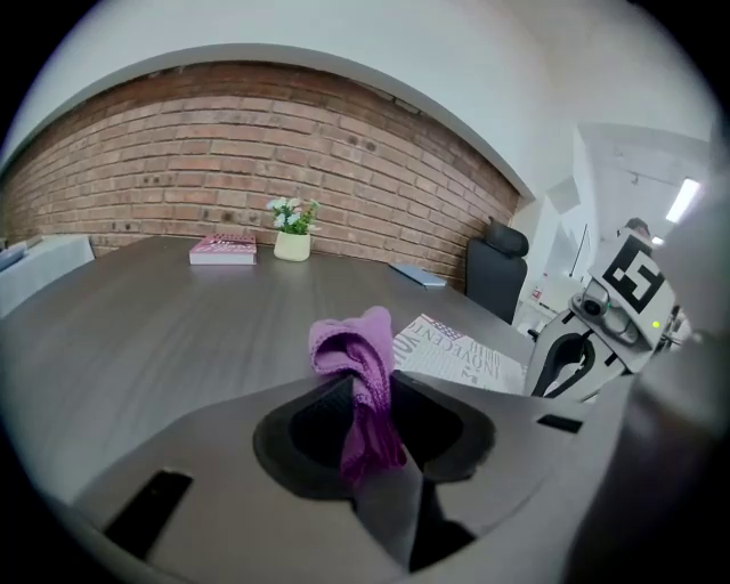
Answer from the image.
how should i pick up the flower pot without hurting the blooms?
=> grip the pot, not the flowers
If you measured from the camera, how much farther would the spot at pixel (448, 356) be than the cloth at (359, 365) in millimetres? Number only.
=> 94
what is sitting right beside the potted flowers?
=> a thick pink book is next to the flower pot.
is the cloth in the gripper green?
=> purple
